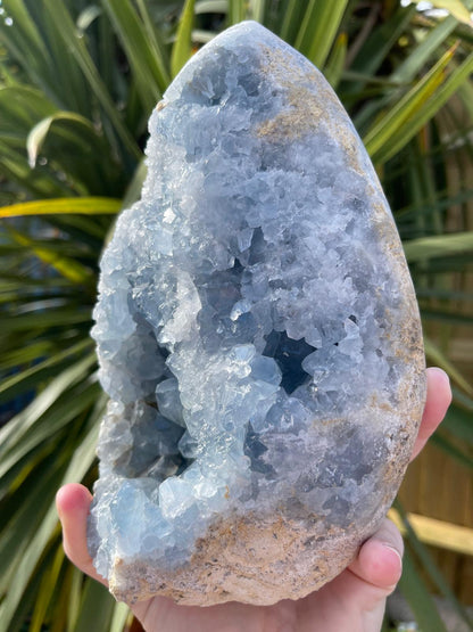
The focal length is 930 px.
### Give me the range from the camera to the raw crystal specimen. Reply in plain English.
I'd estimate 31.3 centimeters.

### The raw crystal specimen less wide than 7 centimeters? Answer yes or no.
no

